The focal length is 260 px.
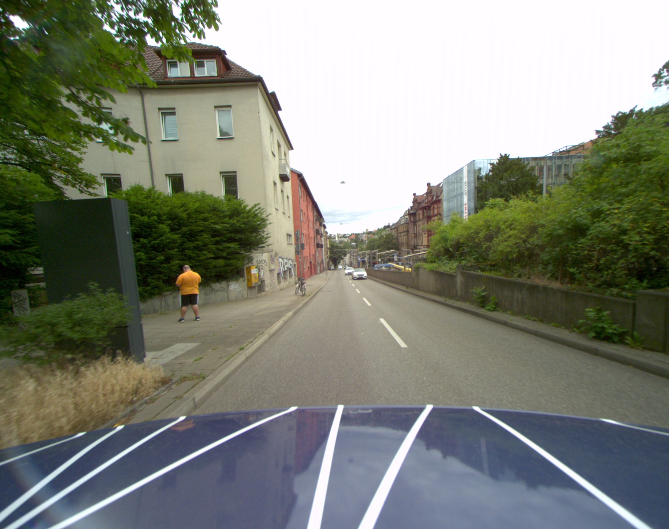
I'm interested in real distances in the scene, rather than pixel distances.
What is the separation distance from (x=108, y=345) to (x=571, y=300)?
7.50 metres

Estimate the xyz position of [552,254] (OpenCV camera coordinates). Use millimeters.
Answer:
(5148, -234, 6100)

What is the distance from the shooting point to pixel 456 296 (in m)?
10.3

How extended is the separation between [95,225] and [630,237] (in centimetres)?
851

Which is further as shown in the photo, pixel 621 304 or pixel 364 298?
pixel 364 298

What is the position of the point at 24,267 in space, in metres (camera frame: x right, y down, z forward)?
(-7.47, 0.08, 6.53)

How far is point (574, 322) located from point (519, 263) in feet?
9.02

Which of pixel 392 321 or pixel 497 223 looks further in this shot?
pixel 497 223

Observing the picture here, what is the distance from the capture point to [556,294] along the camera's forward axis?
546 centimetres

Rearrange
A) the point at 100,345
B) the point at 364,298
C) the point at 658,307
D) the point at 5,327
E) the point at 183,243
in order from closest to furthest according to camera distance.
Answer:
the point at 100,345, the point at 658,307, the point at 5,327, the point at 183,243, the point at 364,298

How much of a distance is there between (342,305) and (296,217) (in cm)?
2046

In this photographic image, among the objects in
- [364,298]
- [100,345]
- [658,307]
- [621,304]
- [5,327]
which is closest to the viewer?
[100,345]

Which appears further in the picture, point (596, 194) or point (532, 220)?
point (532, 220)

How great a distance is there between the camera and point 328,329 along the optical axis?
7329 mm

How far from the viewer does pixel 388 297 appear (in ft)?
49.1

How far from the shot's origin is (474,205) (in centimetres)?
4651

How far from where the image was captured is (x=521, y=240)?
7268 millimetres

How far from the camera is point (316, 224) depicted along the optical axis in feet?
173

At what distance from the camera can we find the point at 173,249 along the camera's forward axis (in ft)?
29.9

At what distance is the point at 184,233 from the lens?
30.1 ft

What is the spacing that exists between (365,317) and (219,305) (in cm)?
659

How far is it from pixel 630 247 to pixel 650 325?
4.20 feet

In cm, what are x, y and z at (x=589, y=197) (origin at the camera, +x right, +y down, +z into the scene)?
(506, -132, 514)
